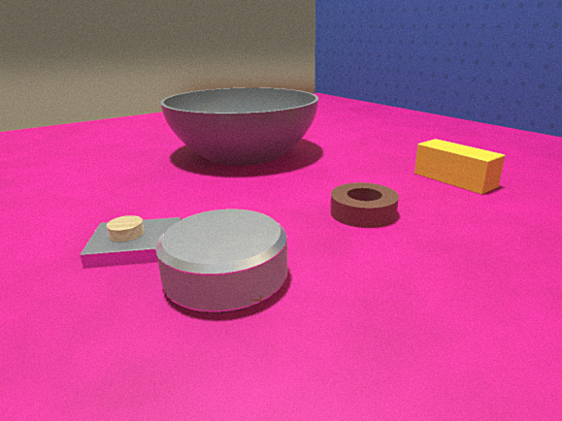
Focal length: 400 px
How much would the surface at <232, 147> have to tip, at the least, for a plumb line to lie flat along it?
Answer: 36°.
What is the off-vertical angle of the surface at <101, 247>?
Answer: 89°.
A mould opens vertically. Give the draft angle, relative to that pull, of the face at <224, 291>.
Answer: 0°.
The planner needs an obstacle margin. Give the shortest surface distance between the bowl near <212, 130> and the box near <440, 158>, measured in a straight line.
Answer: 5.2 inches.
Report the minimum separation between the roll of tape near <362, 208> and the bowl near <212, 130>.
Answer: 4.6 inches.
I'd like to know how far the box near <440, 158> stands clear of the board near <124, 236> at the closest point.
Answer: 10.8 inches.
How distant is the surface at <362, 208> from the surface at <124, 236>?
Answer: 7.5 inches.
